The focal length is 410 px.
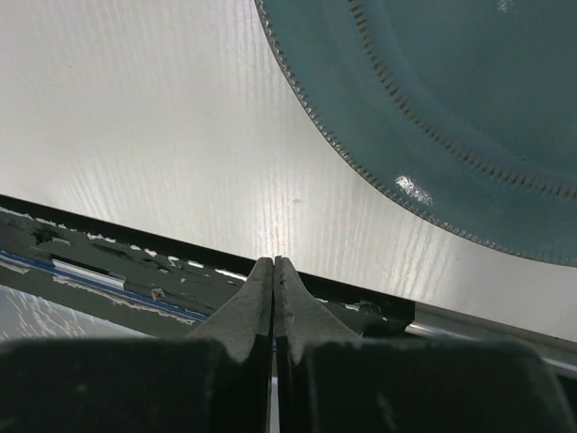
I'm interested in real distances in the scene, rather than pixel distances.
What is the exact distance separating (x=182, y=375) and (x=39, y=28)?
0.208m

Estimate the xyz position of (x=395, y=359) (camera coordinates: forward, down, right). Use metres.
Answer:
(0.033, 0.012, 0.009)

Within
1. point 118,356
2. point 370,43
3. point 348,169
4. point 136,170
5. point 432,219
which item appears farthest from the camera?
point 136,170

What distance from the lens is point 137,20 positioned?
0.164 meters

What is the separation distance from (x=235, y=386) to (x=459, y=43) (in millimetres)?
128

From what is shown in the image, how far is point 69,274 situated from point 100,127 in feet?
0.560

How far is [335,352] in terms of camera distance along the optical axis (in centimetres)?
3.3

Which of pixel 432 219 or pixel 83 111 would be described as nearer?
pixel 432 219

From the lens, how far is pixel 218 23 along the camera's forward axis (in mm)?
155

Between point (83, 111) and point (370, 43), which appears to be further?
point (83, 111)

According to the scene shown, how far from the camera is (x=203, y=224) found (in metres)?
0.235

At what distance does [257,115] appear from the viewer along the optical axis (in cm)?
17.6

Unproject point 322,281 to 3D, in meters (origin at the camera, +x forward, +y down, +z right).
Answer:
(0.237, 0.038, 0.020)

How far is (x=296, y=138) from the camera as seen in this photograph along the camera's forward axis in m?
0.177

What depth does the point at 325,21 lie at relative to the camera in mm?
130

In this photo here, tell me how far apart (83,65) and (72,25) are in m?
0.018

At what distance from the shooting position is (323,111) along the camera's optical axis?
0.141m

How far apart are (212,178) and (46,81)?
9.7cm

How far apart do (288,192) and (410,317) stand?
0.104m

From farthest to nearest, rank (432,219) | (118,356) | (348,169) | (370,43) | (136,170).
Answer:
(136,170), (348,169), (432,219), (370,43), (118,356)

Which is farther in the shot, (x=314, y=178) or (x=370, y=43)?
(x=314, y=178)

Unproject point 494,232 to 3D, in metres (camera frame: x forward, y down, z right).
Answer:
(0.154, 0.006, 0.078)

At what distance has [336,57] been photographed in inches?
5.24
